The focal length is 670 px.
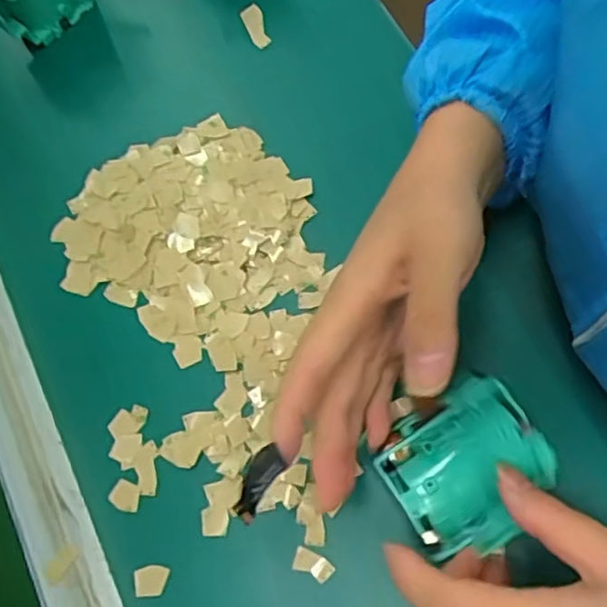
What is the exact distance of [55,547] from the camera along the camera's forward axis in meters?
0.363

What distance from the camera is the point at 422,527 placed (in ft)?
1.004

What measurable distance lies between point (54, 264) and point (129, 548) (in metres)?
0.172

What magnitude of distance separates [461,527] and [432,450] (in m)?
0.037

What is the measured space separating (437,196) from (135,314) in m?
0.198

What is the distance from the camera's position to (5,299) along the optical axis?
40.8 centimetres

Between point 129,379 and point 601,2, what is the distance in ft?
0.981

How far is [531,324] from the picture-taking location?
402 millimetres

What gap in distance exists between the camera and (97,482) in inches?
14.57

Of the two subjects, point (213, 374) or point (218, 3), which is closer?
point (213, 374)

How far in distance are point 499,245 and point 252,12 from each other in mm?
231

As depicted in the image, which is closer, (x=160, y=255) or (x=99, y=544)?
(x=99, y=544)

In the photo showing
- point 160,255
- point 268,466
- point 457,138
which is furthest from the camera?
point 160,255

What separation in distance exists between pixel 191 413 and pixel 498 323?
0.631ft

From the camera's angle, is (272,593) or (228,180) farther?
(228,180)

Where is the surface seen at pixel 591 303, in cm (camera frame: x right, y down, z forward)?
(12.4, 0.0, 27.8)

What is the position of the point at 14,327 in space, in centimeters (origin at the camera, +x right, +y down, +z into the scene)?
(-16.7, 1.4, 40.2)

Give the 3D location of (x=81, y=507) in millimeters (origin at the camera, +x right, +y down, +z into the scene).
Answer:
(-118, 109, 368)

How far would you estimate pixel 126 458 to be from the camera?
37.3 centimetres

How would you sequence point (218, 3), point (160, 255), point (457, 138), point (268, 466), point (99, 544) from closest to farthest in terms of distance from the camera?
point (268, 466) < point (457, 138) < point (99, 544) < point (160, 255) < point (218, 3)

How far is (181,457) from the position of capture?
1.207 feet

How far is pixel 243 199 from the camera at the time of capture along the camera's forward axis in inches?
16.05

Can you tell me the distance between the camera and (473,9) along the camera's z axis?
1.101 ft
